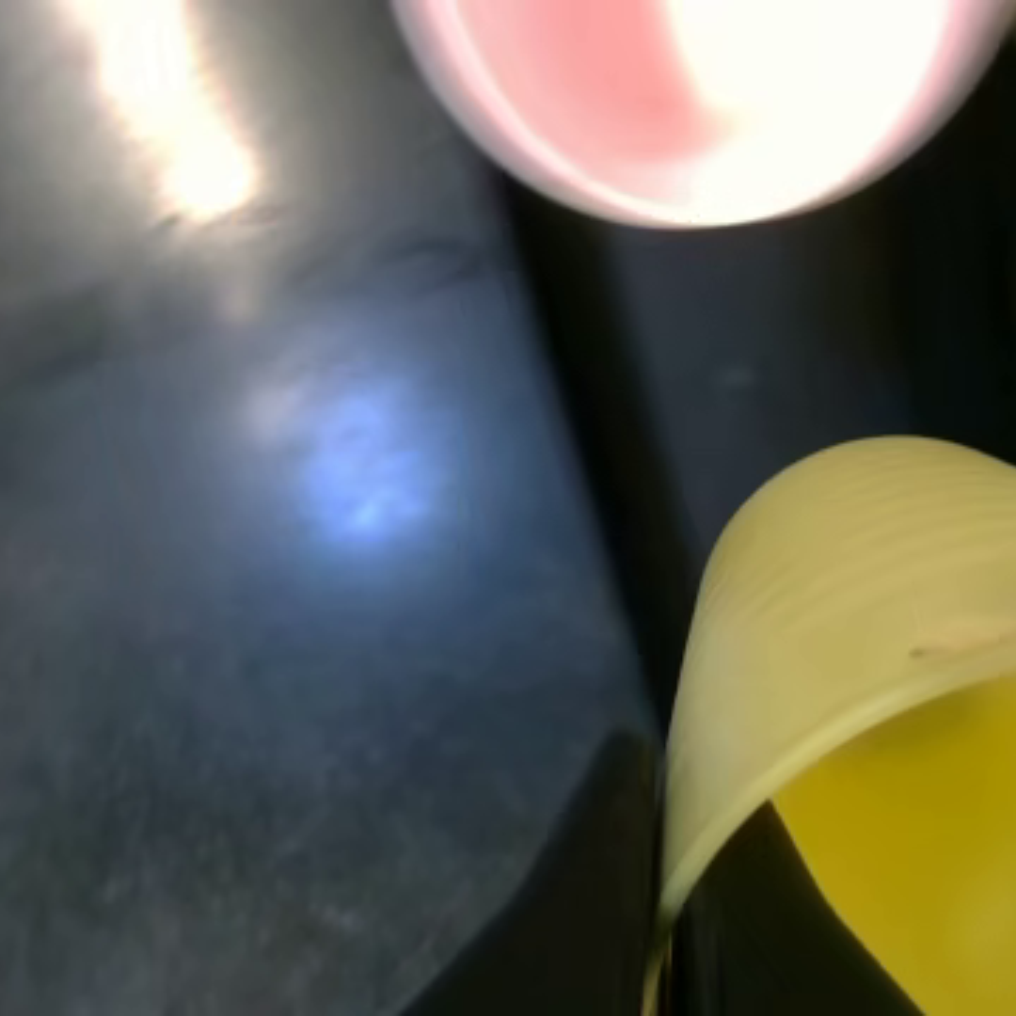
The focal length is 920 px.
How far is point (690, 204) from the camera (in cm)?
12.5
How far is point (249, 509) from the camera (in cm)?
23.1
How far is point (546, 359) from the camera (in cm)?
22.2
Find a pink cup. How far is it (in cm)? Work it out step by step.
Pixel: (684, 114)
Edges: (455, 114), (946, 114)
Size in the image = 946 - 455 = 491 px
True size: about 6.5 cm
Distance from the camera = focal length * true size / size in the image = 920 * 6.5 / 491 = 12.2 cm
